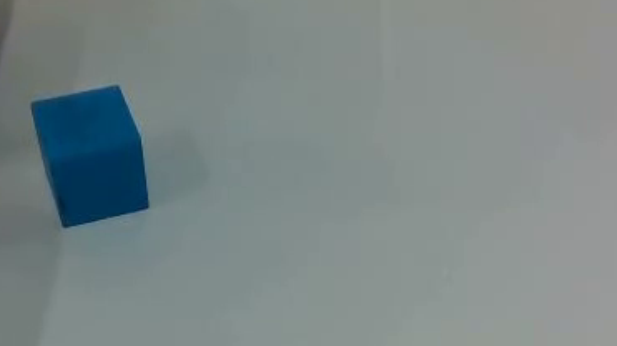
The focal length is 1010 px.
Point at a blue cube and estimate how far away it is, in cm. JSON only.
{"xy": [85, 130], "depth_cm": 52.3}
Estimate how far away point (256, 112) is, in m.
0.607
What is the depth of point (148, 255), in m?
0.533
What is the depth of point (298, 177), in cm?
56.9
